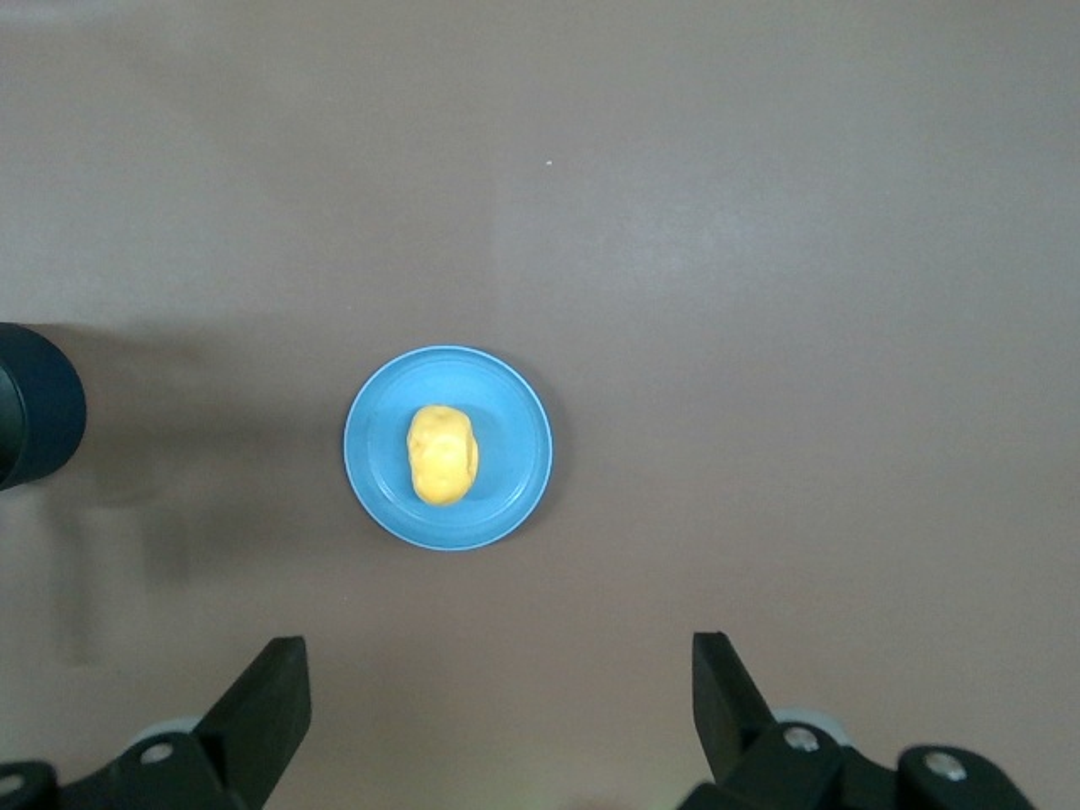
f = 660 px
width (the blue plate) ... 19.8 centimeters
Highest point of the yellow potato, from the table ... 5.9 centimeters
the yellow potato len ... 9.2 centimeters
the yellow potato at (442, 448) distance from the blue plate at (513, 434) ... 7.8 centimeters
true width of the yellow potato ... 6.2 centimeters
